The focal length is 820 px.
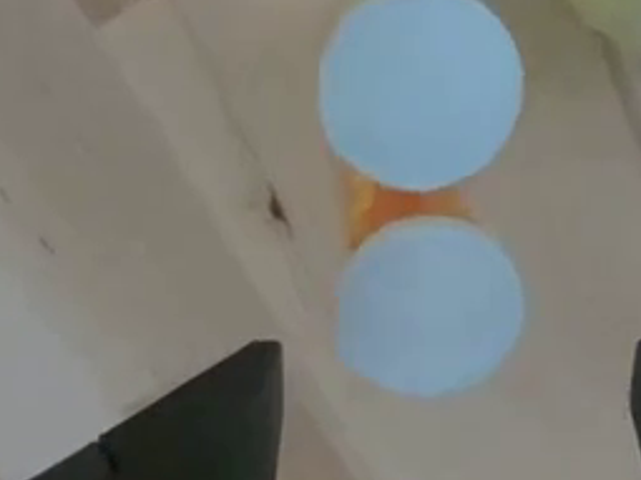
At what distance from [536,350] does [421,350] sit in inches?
3.10

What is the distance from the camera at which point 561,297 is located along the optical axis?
0.593ft

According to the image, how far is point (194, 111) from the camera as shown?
16.7cm

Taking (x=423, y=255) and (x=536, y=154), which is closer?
(x=423, y=255)

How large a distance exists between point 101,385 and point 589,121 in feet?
0.400

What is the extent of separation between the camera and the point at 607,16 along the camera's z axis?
0.145 metres

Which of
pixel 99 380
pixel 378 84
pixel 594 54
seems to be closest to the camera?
pixel 378 84

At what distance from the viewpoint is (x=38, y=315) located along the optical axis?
18.3cm

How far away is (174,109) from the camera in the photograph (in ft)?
0.548

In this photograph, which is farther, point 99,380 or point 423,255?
point 99,380

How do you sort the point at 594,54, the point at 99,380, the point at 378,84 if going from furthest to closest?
1. the point at 99,380
2. the point at 594,54
3. the point at 378,84

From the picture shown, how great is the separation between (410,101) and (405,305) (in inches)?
1.13

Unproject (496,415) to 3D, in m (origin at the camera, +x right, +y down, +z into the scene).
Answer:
(0.042, 0.042, 0.191)

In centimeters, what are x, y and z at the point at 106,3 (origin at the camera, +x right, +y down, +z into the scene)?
(-4.1, -4.5, 16.0)

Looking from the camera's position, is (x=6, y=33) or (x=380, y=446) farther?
(x=380, y=446)

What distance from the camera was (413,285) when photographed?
11.3 centimetres

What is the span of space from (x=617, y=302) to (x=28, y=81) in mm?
133

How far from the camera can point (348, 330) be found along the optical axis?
115mm

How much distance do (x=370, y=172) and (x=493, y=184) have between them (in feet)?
0.237

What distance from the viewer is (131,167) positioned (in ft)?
0.562

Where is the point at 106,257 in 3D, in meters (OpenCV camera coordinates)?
(-0.045, 0.004, 0.178)

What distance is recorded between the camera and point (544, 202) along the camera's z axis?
0.567 ft
